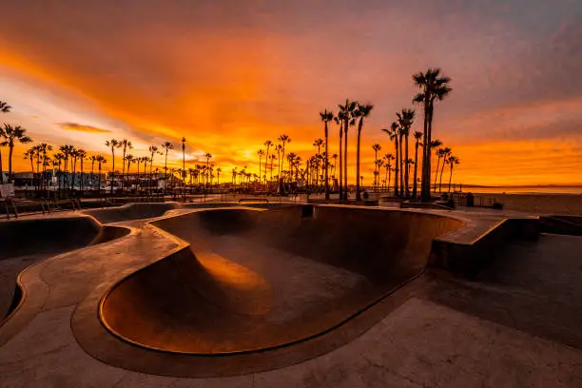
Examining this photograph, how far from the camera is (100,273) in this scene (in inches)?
305

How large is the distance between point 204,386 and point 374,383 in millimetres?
2492

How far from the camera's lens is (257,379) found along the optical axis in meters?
3.72

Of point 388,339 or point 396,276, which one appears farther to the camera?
point 396,276

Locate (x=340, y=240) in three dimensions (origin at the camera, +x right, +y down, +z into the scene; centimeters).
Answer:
(347, 320, 1698)

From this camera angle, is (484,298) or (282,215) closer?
(484,298)

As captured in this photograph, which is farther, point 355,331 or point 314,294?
point 314,294

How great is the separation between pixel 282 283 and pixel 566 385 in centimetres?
1055

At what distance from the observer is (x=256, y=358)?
4.27m

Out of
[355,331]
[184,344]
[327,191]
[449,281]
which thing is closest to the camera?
[355,331]

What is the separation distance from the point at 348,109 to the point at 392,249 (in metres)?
40.0

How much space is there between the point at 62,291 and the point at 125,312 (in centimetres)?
191

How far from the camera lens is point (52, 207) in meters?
32.7

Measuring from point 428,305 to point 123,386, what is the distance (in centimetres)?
627

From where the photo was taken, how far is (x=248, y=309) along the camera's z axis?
33.4 feet

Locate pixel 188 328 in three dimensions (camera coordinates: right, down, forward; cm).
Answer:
(-310, 407, 741)

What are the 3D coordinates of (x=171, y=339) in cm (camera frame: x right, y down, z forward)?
(-314, 384, 643)

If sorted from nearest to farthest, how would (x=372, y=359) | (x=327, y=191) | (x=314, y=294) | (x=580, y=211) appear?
(x=372, y=359), (x=314, y=294), (x=327, y=191), (x=580, y=211)

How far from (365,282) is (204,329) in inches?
331

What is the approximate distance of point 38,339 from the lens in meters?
4.41

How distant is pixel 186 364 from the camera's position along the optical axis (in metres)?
4.02

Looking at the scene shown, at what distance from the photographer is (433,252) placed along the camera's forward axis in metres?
8.57

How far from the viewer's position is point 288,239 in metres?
19.3
